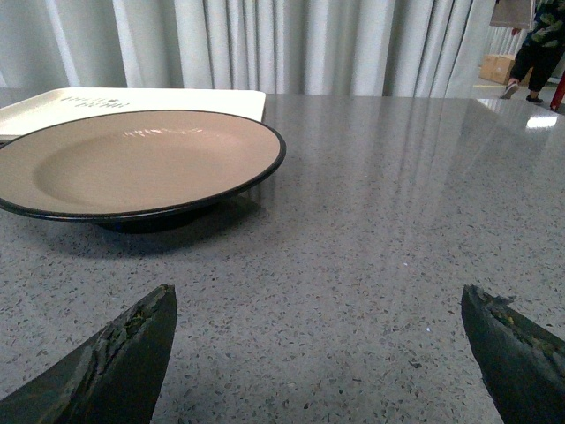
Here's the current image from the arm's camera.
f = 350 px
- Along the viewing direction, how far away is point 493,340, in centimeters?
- 8.6 cm
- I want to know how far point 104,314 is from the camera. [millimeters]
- 191 mm
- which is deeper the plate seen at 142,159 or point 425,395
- the plate seen at 142,159
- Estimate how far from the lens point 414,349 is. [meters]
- 0.175 m
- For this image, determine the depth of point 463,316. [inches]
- 4.0 in
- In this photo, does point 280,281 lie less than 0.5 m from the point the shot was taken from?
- yep
